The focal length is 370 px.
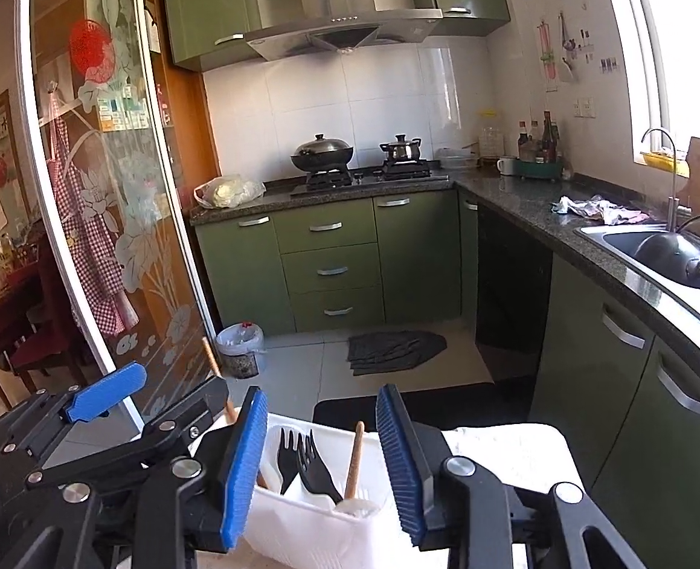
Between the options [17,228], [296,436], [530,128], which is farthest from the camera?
[17,228]

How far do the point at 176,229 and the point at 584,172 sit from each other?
1.891m

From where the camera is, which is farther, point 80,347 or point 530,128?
point 530,128

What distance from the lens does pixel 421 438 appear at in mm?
91

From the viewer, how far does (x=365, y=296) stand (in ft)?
6.204

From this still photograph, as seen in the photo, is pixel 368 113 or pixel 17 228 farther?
pixel 17 228

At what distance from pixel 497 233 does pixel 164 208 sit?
4.533 ft

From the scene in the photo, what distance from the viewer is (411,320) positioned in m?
1.965

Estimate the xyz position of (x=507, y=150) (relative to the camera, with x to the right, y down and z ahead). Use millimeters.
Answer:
(954, -810, 2007)

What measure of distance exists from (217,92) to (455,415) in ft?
7.081

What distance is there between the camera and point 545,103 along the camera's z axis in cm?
151.8

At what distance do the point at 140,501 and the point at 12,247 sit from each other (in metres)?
2.546

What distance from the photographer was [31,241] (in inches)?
65.73

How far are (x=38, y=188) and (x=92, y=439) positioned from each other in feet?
4.167

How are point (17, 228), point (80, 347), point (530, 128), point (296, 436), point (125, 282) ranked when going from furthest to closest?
point (17, 228), point (530, 128), point (80, 347), point (125, 282), point (296, 436)

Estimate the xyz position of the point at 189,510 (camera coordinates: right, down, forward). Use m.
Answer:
(-0.033, 0.047, 0.062)

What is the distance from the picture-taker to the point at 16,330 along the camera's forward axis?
5.783ft

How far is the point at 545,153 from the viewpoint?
1.467 m

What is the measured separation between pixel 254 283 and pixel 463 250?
1.049m

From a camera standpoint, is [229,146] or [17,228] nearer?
[229,146]

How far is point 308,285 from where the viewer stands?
1864mm

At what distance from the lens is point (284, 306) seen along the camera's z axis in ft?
6.275

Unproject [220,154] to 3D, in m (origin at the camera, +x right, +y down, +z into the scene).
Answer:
(-0.783, -0.816, 2.105)
